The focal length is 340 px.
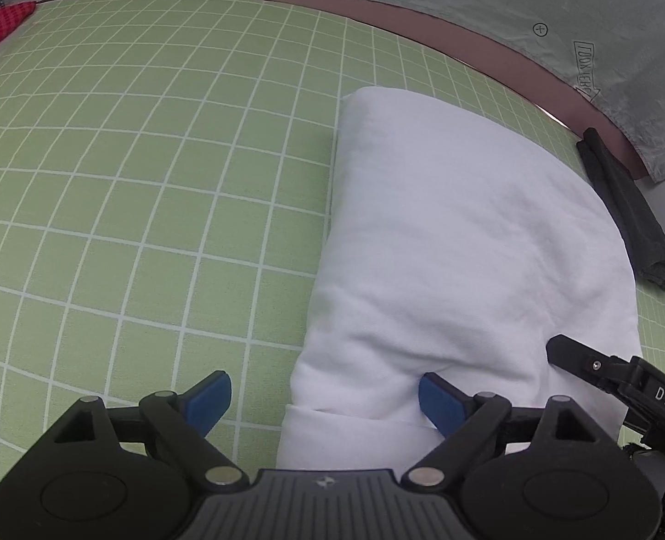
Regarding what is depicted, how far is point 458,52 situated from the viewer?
0.438 metres

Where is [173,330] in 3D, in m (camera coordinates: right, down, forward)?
(-0.083, 0.031, 0.166)

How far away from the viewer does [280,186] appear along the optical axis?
0.227 metres

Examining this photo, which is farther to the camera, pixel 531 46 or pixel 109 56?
pixel 531 46

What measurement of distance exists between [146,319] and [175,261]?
0.037m

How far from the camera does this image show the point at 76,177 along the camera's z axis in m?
0.179

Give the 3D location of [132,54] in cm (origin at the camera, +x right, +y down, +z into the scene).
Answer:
(-18.6, -20.8, 23.7)

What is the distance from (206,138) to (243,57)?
0.382 feet

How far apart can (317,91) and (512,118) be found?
0.296 metres

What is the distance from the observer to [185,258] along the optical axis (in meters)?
0.185

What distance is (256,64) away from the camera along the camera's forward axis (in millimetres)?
272

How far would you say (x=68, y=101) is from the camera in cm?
19.8

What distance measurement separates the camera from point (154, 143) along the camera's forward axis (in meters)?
0.210

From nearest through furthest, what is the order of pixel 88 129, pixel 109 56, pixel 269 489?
pixel 269 489, pixel 88 129, pixel 109 56

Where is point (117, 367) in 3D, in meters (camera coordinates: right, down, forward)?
(-0.111, 0.049, 0.148)

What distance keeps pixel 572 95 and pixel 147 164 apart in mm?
666

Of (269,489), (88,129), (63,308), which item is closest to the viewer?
(269,489)

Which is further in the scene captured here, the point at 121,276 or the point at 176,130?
the point at 176,130

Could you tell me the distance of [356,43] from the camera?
1.122 ft

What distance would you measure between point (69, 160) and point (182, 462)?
229 millimetres

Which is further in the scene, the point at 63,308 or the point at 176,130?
the point at 176,130

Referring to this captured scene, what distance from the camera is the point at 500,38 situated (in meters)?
0.410

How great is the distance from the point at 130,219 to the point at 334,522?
0.199m
